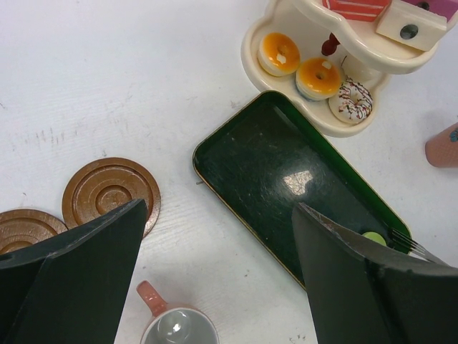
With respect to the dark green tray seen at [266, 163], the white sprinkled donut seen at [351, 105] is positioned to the right in the frame.
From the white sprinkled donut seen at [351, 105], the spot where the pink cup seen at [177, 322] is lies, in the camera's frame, 9.5 in to the left, 10.4 in down and 4.9 in back.
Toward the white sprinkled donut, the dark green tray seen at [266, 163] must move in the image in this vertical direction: up.
